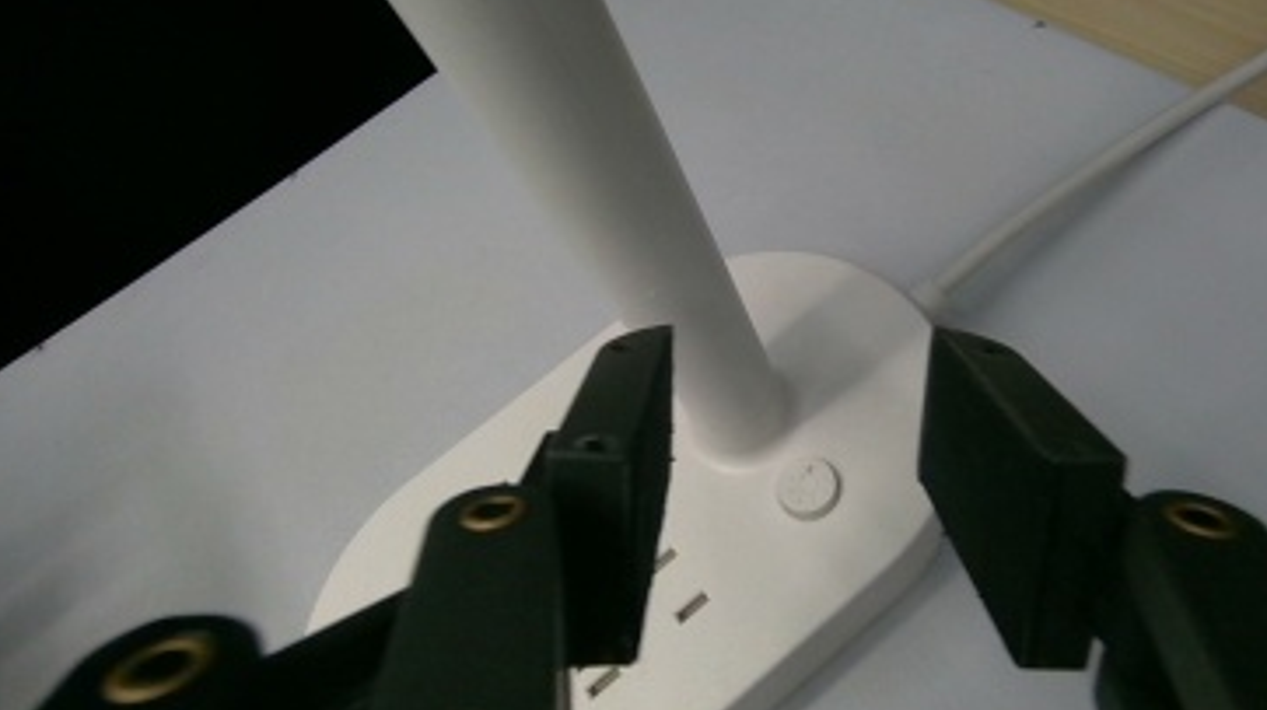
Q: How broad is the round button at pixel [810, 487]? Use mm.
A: 13 millimetres
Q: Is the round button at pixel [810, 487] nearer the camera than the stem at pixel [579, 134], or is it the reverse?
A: The stem
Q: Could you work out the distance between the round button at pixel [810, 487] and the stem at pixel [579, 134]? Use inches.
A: 4.0 inches
